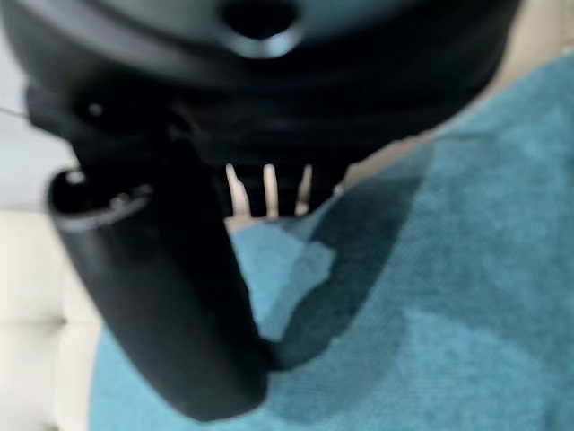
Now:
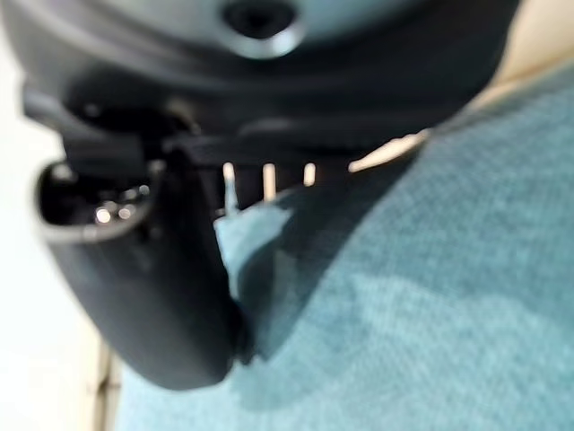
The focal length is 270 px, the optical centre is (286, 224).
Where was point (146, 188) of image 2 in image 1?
moved
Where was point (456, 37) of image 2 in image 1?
on the gripper
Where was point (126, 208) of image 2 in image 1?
moved
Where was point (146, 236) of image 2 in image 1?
moved
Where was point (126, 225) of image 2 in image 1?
moved
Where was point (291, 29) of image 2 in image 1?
moved
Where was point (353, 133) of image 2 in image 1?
on the gripper
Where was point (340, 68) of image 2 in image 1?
on the gripper
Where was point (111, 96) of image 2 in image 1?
on the gripper
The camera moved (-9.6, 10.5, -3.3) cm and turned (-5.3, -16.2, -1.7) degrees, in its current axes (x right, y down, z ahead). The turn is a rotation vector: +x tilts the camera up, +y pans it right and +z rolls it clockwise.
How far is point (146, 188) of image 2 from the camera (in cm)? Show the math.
Match in image 1: it moved, so can't triangulate
Estimated depth ~ 6.3 cm
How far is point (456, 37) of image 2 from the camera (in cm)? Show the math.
Match in image 1: it moves with the camera, so can't triangulate
Estimated depth ~ 4.3 cm
